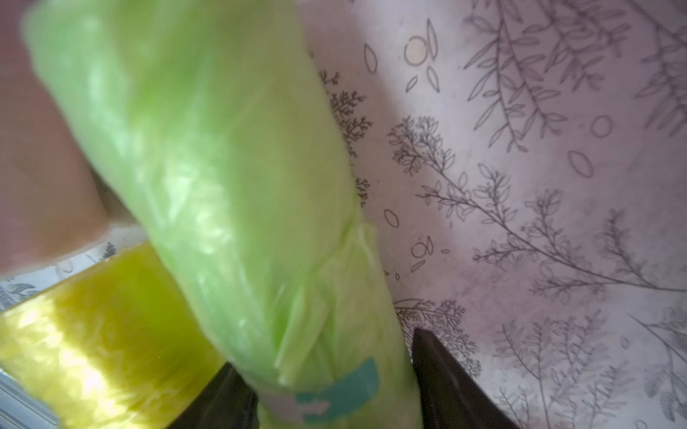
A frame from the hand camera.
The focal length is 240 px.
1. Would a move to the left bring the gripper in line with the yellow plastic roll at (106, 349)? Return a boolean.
True
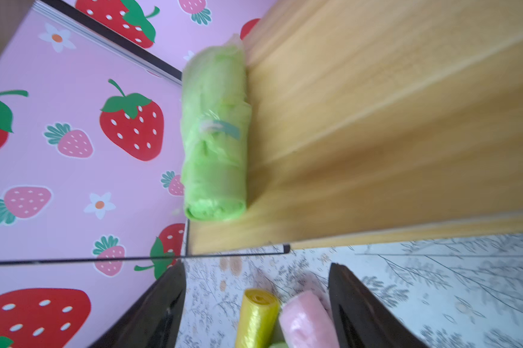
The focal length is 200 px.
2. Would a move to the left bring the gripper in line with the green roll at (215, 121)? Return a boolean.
True
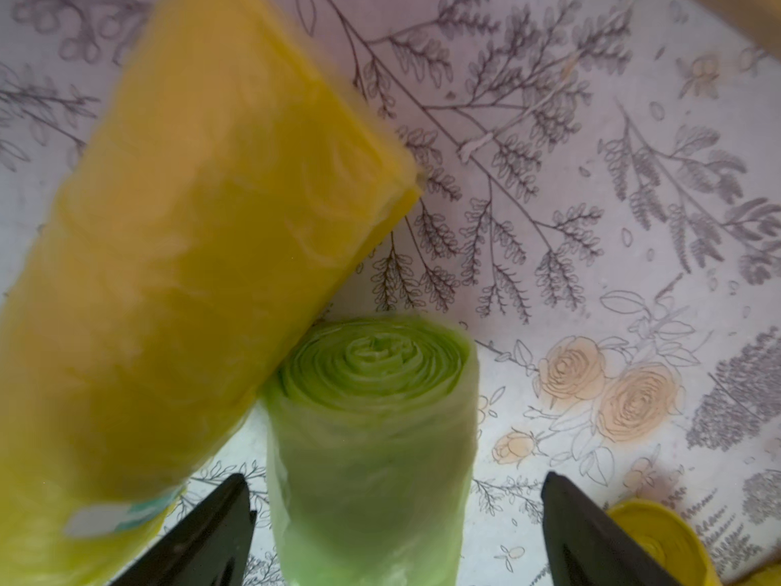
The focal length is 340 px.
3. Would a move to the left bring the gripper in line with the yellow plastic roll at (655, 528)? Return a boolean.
False
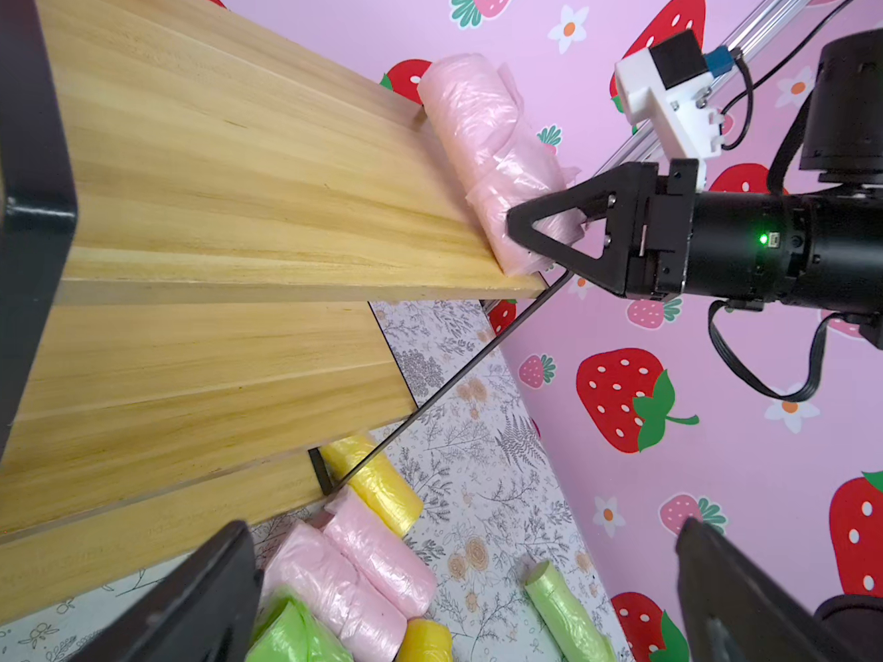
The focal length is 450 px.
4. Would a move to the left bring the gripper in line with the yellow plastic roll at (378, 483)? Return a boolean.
True
